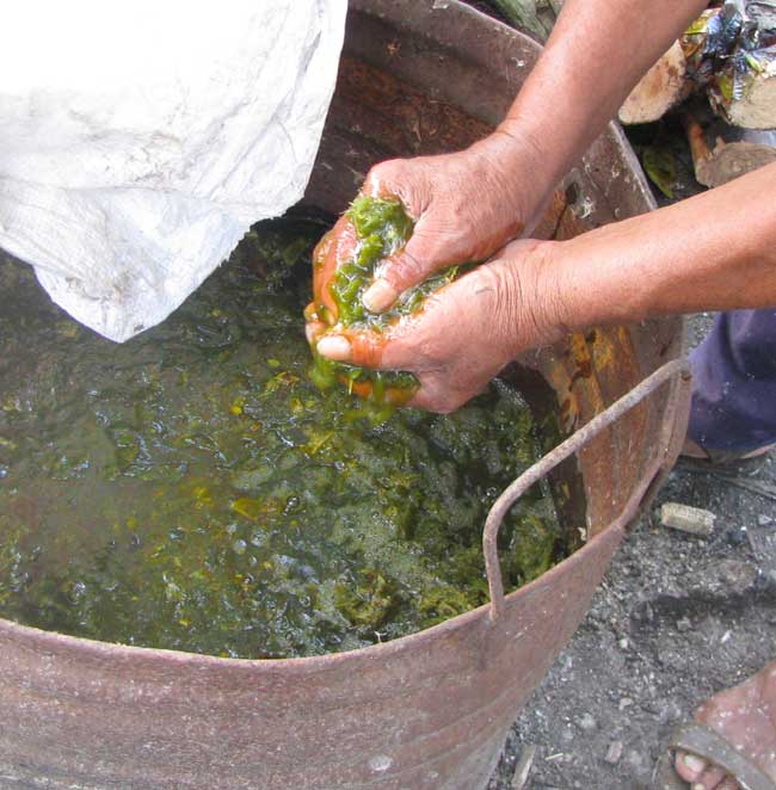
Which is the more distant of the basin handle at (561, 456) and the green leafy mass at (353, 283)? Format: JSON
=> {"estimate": "green leafy mass"}
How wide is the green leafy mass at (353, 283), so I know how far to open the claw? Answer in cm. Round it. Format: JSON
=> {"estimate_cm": 9}
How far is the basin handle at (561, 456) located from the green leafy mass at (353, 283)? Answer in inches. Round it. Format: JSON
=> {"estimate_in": 11}
